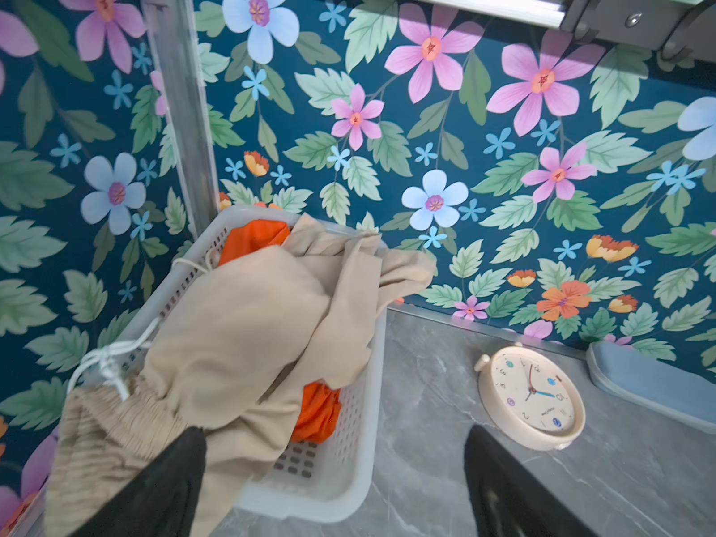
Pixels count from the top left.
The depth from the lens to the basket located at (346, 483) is twenty-five centimetres.
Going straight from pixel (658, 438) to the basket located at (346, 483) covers forty-nine centimetres.
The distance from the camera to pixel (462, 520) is thirty-three centimetres.
